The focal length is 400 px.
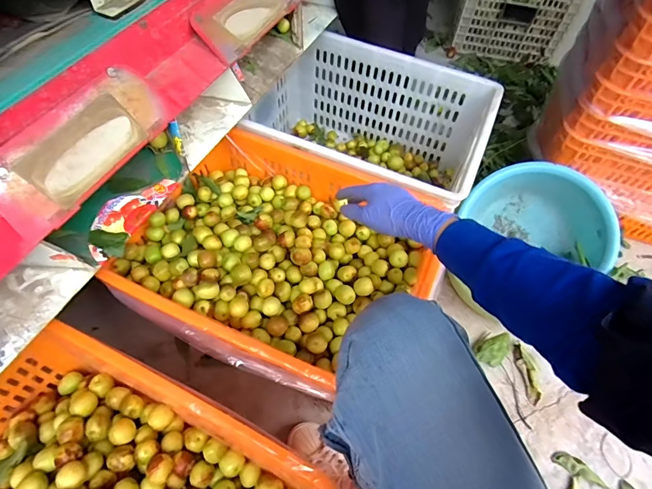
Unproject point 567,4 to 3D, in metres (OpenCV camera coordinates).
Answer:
(0.725, -0.720, 1.202)

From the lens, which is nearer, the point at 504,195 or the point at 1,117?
the point at 1,117

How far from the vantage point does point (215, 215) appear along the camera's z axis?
2.451 ft

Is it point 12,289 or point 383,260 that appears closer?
point 12,289

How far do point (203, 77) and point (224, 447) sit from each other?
1.814 ft

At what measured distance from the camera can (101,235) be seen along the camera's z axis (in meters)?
0.56

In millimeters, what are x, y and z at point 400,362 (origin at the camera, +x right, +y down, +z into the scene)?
(61, 96, 326)

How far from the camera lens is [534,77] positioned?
130.1cm

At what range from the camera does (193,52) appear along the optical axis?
0.64m

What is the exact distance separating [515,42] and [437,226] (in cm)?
125.2

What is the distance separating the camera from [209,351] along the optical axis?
0.63 meters

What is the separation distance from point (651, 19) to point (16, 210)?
3.057 feet

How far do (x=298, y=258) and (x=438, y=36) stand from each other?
1194 mm

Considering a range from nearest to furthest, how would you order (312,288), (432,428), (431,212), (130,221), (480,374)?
(432,428) < (480,374) < (431,212) < (130,221) < (312,288)

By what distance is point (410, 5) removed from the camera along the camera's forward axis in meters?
0.94

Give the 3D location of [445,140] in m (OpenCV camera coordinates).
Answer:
(0.309, -0.269, 1.035)

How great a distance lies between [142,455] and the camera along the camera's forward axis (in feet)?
1.77

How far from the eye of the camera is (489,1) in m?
1.27

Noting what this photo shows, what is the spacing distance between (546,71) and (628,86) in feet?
2.19

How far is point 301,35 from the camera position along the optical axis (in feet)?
2.70

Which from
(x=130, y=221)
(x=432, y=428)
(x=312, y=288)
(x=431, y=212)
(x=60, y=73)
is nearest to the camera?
(x=432, y=428)

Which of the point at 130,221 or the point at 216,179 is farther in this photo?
the point at 216,179

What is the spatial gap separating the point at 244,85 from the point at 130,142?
0.983ft
